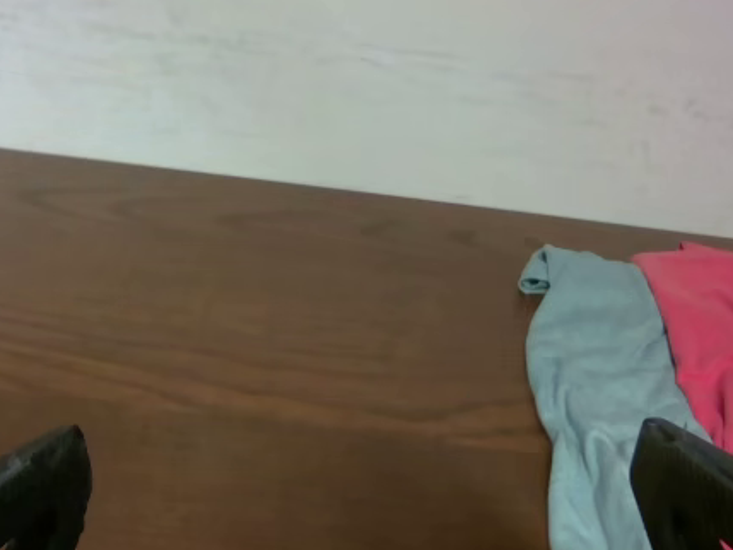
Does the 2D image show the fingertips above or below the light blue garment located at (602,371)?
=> below
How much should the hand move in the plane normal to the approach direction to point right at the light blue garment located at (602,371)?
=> right by 16.7 cm / down by 15.2 cm
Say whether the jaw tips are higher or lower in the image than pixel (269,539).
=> higher
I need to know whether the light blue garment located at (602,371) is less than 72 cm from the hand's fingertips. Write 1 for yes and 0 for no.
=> 1
